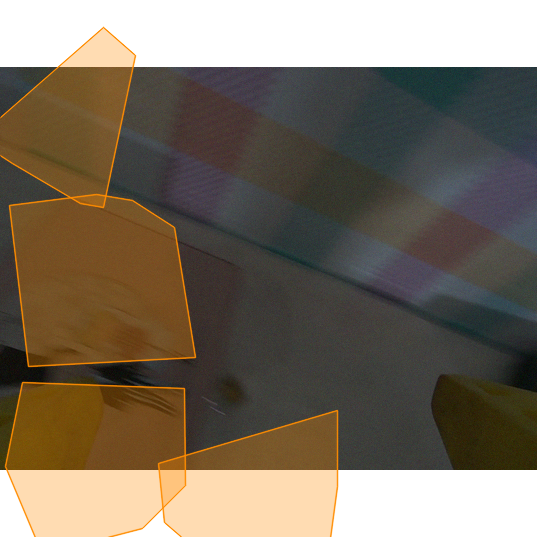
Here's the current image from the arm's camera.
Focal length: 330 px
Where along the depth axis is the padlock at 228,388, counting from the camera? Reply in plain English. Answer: 13.2 in.
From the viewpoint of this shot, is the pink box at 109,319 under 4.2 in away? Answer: No.
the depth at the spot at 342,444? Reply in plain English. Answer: That's 13.9 in.
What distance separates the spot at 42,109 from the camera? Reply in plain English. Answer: That's 15.2 in.
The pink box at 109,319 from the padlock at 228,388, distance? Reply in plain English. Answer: It's about 5.8 in.
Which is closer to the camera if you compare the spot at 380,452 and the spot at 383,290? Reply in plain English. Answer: Closer: the spot at 380,452
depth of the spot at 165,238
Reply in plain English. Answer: I'd say 12.2 in.
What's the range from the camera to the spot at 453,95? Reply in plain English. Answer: Its depth is about 12.7 in.
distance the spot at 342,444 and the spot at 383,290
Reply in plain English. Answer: ~10.5 in
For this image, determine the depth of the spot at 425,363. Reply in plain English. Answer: Roughly 18.8 in.
